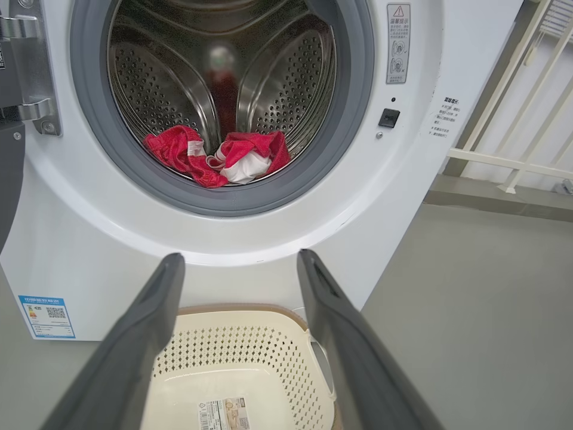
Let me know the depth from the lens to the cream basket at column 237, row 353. 49.8cm or so.
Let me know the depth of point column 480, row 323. 75.6cm or so.
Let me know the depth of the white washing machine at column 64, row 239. 32.8cm or so.
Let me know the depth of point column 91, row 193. 32.1cm or so.
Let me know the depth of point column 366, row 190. 40.8cm or so.
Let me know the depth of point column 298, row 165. 39.7cm or so.
